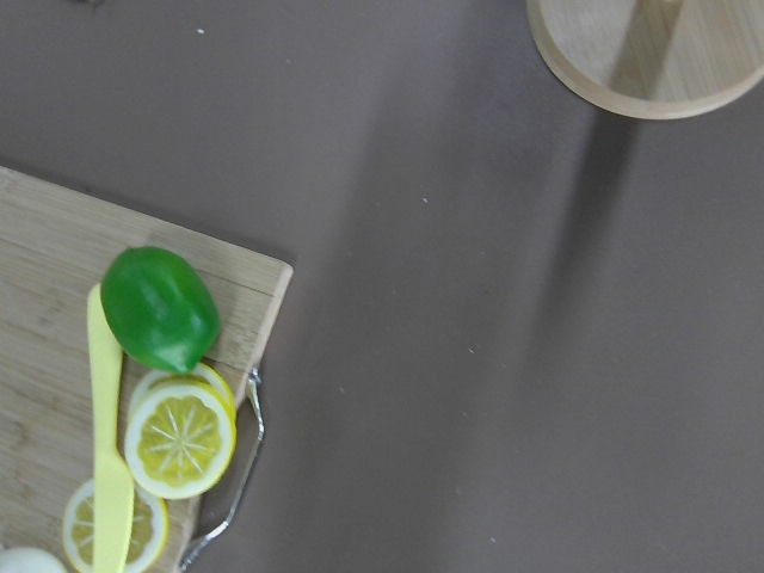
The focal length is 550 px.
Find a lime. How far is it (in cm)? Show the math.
Position in the image: (159, 307)
Endpoints: (112, 263), (203, 354)
Size in the image = sqrt((203 - 112)^2 + (354 - 263)^2) = 129 px
Real size: about 6.5 cm
Distance = focal length * real size / size in the image = 550 * 6.5 / 129 = 27.7 cm
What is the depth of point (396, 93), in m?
0.334
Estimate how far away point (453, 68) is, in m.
0.333
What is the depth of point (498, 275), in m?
0.316
